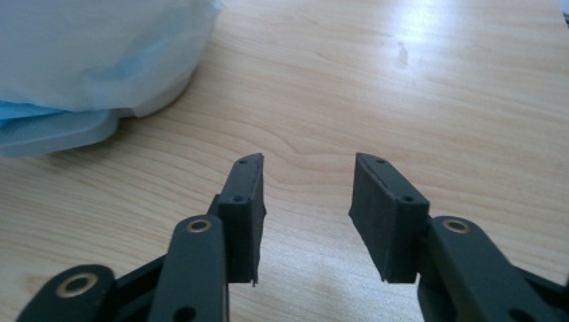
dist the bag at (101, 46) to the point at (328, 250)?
0.160 metres
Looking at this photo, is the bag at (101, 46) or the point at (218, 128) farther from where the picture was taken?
the point at (218, 128)
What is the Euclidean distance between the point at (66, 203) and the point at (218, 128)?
0.103 metres
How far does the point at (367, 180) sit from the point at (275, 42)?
0.215 metres
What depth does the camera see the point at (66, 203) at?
0.175 metres
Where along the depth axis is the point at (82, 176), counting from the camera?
0.187 metres
